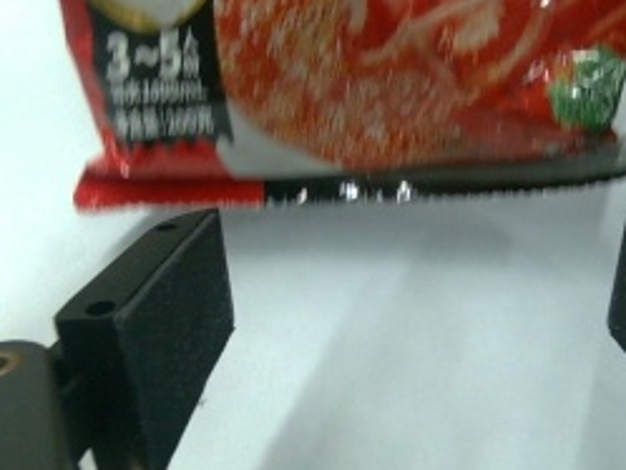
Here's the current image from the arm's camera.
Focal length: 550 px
Guess how far pixel <345, 212> is from the lens.
18.9 centimetres

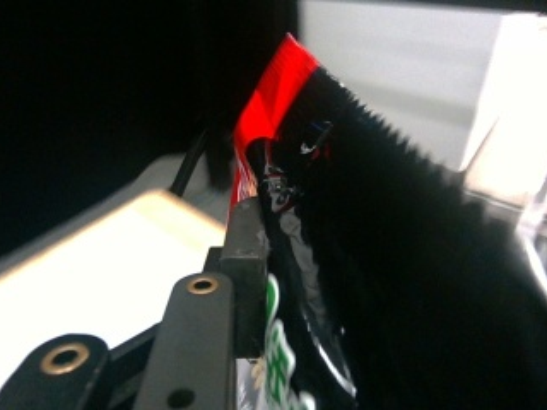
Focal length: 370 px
Guess how far pixel <47, 275> is from the lens.
38.0 centimetres

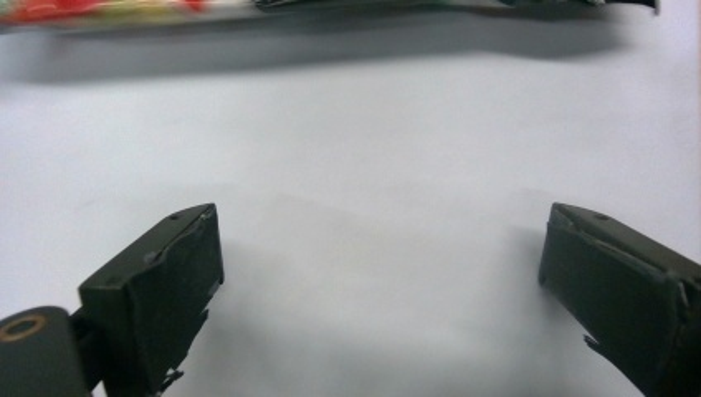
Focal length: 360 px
Guess how far pixel <295, 268> is from the lens.
11.1 centimetres

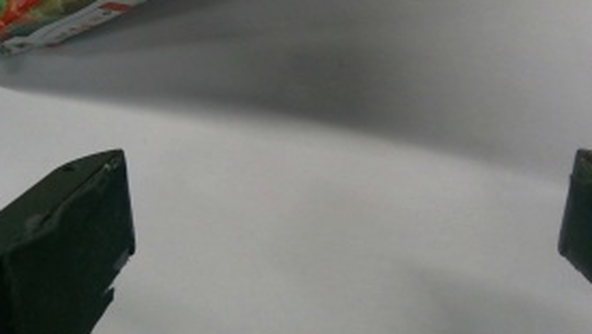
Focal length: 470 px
Guess how far pixel <569, 302> is from the lens.
12.6 centimetres

